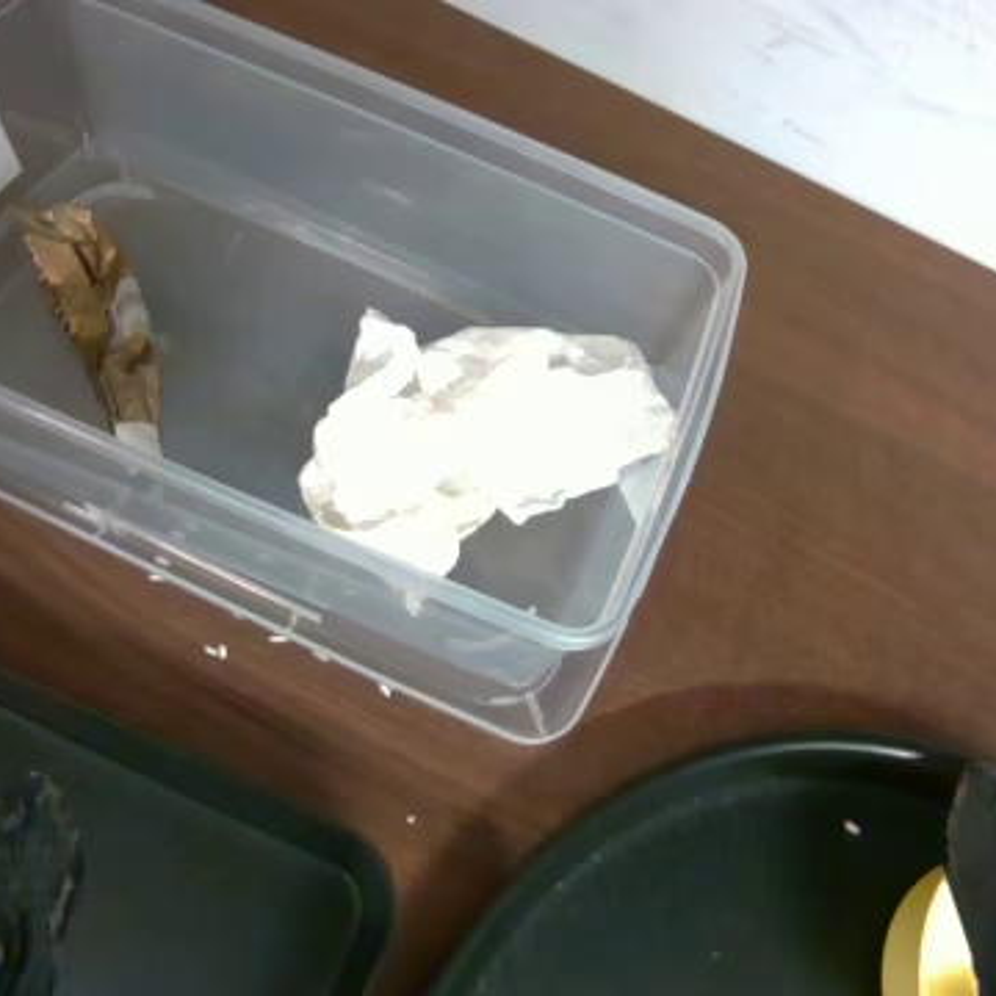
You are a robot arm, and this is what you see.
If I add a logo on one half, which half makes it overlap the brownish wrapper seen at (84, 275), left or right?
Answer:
left
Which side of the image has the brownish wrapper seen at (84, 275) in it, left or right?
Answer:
left
